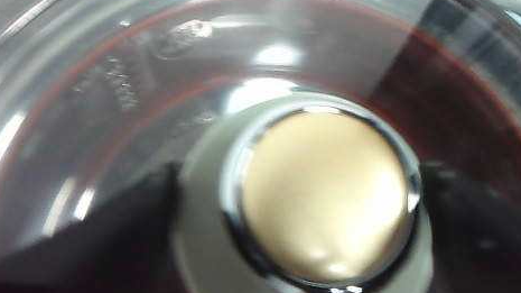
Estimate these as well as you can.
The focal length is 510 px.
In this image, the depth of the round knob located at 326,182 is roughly 11.3 cm.
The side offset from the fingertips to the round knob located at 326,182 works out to 0.6 cm right.
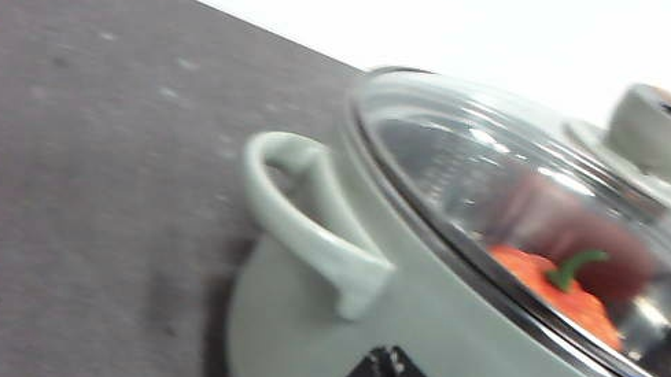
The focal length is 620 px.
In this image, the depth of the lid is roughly 31.6 cm.
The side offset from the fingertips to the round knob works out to 10.3 cm right.
